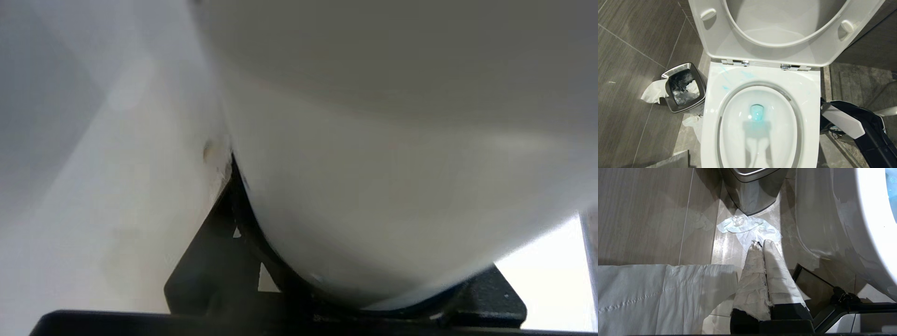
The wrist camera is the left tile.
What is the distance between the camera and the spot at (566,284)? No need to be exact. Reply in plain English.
About 225 millimeters.
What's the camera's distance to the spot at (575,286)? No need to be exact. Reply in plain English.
I'd estimate 225 millimeters.
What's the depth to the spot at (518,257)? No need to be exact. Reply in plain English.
Maybe 234 millimeters.
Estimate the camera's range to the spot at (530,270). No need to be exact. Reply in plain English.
The spot at (530,270) sits about 229 millimeters away.
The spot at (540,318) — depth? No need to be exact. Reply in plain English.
Estimated at 218 millimeters.
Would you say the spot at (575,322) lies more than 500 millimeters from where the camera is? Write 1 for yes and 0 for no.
0
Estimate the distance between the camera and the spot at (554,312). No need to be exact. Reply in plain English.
219 millimeters from the camera.
